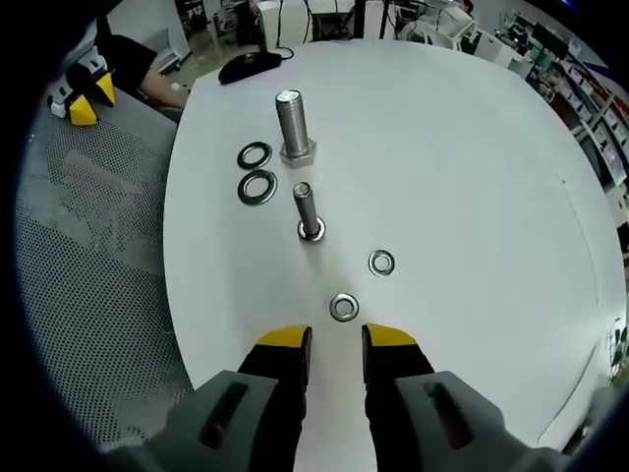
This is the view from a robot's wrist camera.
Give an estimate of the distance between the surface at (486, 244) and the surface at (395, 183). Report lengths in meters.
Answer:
0.102 meters
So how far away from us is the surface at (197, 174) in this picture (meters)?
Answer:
0.181 meters
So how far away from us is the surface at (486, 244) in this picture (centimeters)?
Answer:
14.6 centimeters
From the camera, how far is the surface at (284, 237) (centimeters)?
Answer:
15.4 centimeters
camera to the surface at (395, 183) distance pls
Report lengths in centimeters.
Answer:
16.7 centimeters
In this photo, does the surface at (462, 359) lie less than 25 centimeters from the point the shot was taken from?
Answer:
yes
